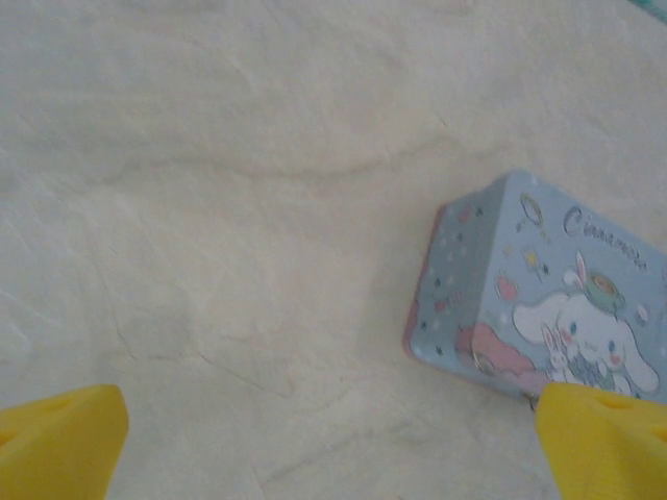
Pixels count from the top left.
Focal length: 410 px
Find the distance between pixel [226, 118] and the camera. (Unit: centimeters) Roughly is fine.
Roughly 27 centimeters from the viewpoint.

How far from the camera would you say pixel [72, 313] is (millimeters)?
It's 218 millimeters away.

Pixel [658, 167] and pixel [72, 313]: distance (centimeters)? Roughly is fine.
That's roughly 56 centimeters.

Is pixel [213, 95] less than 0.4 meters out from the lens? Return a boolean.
True

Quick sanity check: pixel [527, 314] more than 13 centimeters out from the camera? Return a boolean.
True

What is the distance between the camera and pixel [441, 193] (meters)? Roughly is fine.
0.32 meters.

